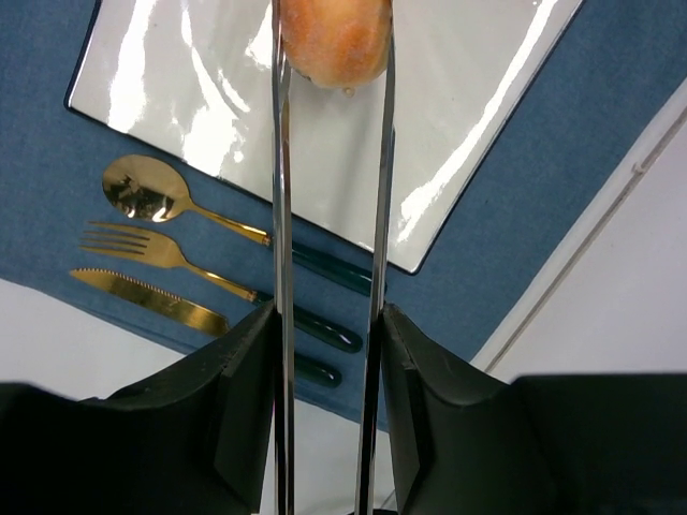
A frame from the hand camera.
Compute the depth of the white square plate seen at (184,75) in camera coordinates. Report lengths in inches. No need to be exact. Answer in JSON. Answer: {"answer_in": 9}
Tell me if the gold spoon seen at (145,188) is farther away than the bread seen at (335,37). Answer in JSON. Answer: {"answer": true}
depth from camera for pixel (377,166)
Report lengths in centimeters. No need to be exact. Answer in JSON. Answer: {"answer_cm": 25}
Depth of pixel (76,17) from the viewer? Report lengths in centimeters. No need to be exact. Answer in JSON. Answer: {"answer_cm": 22}
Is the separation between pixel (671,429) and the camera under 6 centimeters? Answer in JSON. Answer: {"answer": true}
